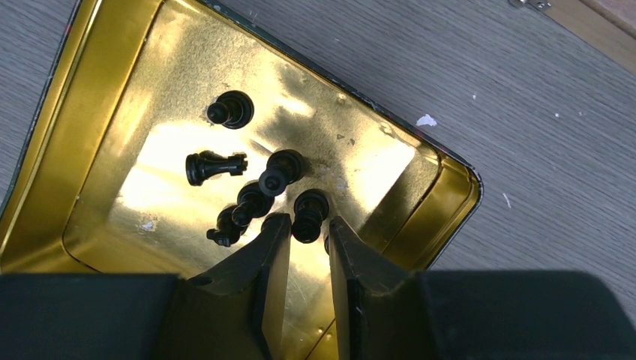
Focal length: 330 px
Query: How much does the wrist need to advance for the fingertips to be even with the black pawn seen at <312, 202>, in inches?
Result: 0.8 inches along the approach axis.
